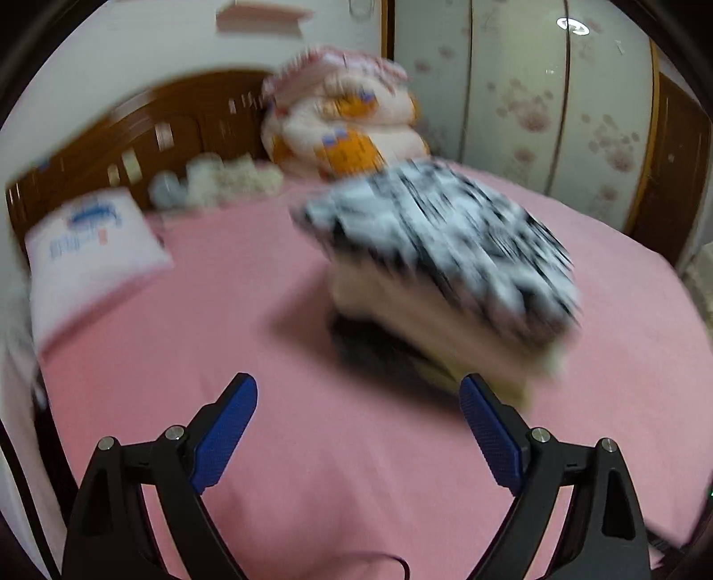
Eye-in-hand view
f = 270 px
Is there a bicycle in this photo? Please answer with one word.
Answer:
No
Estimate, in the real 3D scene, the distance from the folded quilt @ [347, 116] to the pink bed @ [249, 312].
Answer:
I'd say 814 mm.
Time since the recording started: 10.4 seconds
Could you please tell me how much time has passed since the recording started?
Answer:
10.4 seconds have passed since the recording started.
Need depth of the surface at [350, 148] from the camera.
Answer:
The depth is 847 mm.
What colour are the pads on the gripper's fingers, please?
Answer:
The pads on the gripper's fingers are blue.
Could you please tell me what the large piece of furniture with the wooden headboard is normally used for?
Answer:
It is normally used for sleeping or resting on.
